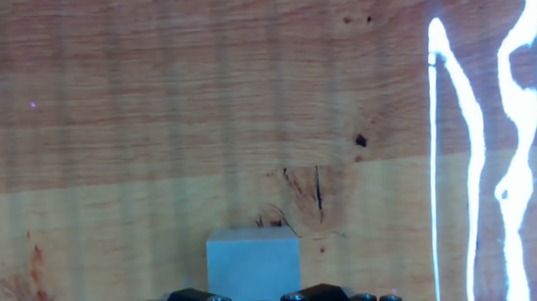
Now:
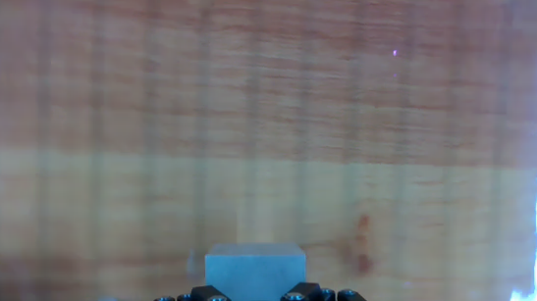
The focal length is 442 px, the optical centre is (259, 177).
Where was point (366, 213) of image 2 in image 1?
[38, 245]
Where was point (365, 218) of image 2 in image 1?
[39, 250]
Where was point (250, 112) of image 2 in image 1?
out of view
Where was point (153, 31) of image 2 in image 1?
out of view
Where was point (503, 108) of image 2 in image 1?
[175, 114]
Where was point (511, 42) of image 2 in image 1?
[174, 42]
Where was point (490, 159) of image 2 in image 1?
[170, 170]
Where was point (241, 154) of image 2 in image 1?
out of view
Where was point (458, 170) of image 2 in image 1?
[136, 186]
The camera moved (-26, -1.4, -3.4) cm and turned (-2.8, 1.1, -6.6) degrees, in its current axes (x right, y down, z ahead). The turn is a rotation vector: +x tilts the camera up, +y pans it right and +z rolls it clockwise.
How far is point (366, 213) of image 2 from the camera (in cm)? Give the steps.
Match in image 1: (38, 245)
Lens distortion: small
Without the rotation = (38, 245) rotated by (2.8, -1.1, 6.6) degrees = (23, 197)
Shift in x = 23 - 366 = -343 px
Pixels from centre = 23 - 259 = -236 px
Depth = (focal length × move right - pixels from centre × move ahead) / shift = (442 × (-26) - (-236) × (-3.4)) / (-343) = (-11492 - 802.4) / (-343) = -12294.4 / (-343) = 35.8 cm
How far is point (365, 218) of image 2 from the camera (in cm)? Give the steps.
Match in image 1: (39, 250)
Lens distortion: small
Without the rotation = (39, 250) rotated by (2.8, -1.1, 6.6) degrees = (24, 202)
Shift in x = 24 - 365 = -341 px
Pixels from centre = 24 - 259 = -235 px
Depth = (focal length × move right - pixels from centre × move ahead) / shift = (442 × (-26) - (-235) × (-3.4)) / (-341) = (-11492 - 799) / (-341) = -12291 / (-341) = 36.0 cm
